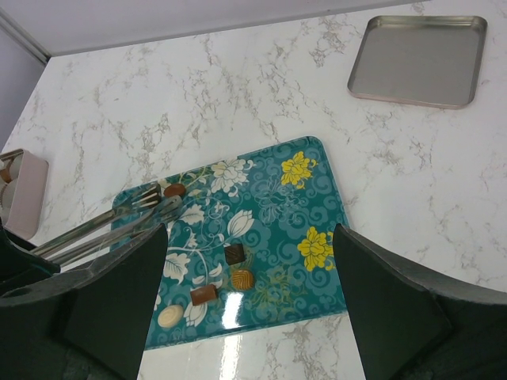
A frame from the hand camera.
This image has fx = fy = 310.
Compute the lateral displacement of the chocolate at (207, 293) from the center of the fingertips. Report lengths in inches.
Left: 2.4 inches.
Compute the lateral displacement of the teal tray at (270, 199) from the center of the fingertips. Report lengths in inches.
Right: 1.3 inches.
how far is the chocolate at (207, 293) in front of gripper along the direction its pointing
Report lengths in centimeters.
8.9 centimeters.
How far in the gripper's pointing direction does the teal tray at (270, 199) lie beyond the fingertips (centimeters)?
21.8 centimeters.
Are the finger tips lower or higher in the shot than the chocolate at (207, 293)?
Higher.
